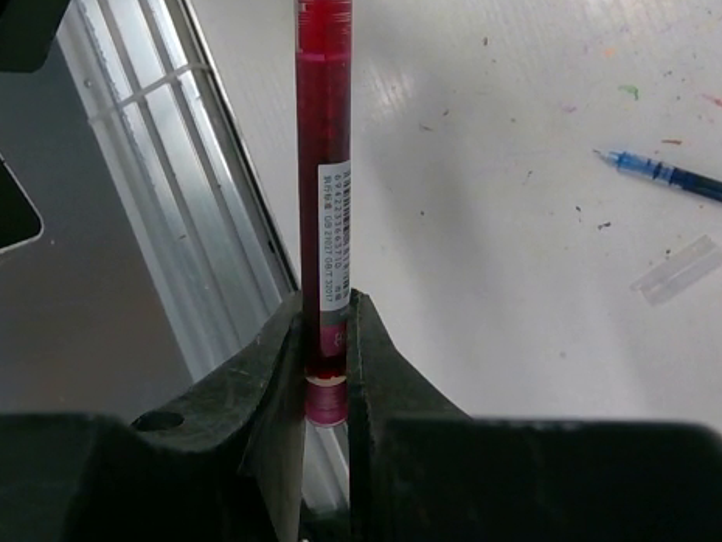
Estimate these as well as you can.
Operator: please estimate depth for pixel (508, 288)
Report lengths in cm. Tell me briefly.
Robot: The camera sees pixel (508, 288) at a depth of 34.4 cm.
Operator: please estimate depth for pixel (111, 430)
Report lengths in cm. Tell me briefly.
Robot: The camera sees pixel (111, 430) at a depth of 3.5 cm.
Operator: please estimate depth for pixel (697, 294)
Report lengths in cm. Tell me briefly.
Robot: The camera sees pixel (697, 294) at a depth of 31.3 cm.
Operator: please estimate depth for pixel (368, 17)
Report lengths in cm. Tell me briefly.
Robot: The camera sees pixel (368, 17) at a depth of 33.4 cm.
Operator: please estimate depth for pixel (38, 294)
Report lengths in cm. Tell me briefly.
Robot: The camera sees pixel (38, 294) at a depth of 46.0 cm.
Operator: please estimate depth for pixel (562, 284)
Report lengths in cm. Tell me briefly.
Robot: The camera sees pixel (562, 284) at a depth of 33.4 cm.
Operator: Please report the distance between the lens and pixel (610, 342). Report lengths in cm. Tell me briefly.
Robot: Pixel (610, 342) is at a depth of 33.3 cm.
